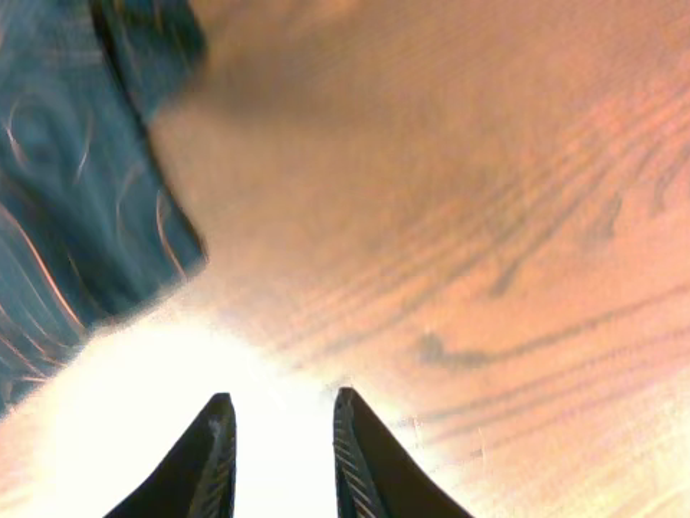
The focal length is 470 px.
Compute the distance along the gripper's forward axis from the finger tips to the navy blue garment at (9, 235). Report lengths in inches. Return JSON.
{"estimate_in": 5.7}
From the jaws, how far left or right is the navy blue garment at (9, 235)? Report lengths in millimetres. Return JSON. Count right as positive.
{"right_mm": -139}
